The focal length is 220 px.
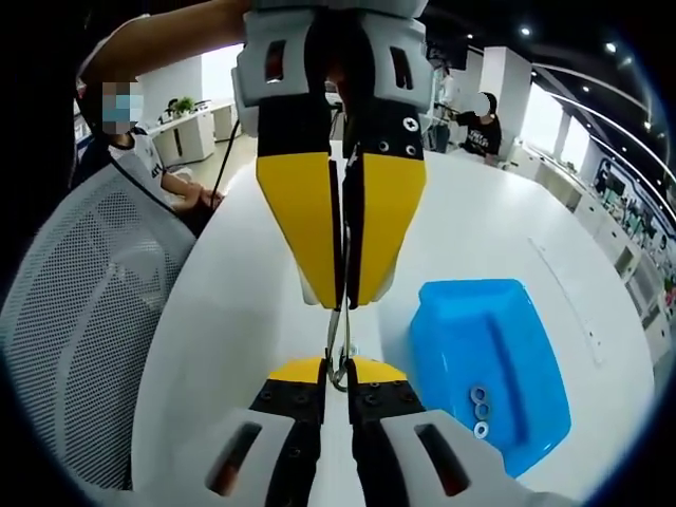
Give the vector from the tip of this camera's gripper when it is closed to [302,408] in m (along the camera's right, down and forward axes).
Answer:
(-0.017, -0.010, -0.061)

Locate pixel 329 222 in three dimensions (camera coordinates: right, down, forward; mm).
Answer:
(-3, -10, 63)

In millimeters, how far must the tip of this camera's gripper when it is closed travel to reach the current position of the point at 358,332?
64

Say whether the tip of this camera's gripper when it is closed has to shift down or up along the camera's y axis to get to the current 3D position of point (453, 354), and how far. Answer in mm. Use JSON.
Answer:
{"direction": "down", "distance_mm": 24}

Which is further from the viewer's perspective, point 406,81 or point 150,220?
point 150,220

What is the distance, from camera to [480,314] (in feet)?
0.64

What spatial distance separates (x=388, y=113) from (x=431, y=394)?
6.67 inches

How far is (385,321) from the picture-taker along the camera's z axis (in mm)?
197

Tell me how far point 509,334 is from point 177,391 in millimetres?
312

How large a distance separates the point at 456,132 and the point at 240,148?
9.471 feet

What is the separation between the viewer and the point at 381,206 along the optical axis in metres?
0.07

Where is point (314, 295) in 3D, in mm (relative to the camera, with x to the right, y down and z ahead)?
(-8, 11, 70)

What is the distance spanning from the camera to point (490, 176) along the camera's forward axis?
21.58 inches

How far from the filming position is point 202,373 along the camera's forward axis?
0.14 meters

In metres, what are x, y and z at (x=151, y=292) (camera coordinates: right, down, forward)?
(-0.214, 0.038, 0.186)

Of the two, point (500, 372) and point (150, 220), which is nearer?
point (500, 372)

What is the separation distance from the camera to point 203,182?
6.569 feet

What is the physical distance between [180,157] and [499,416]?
12.534 ft

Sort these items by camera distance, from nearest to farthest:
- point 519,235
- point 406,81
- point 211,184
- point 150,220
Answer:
point 406,81 → point 150,220 → point 519,235 → point 211,184

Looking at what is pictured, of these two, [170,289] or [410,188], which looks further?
[170,289]

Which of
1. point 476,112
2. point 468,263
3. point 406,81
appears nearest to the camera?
point 406,81

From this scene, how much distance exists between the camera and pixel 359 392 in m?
0.07

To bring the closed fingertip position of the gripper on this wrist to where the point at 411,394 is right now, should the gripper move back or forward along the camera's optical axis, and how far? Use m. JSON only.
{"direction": "back", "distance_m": 0.055}

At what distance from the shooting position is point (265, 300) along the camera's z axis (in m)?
0.20

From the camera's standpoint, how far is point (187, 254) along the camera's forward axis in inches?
9.60

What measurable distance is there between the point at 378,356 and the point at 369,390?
10.3 centimetres

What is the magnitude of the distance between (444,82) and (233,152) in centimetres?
275.4
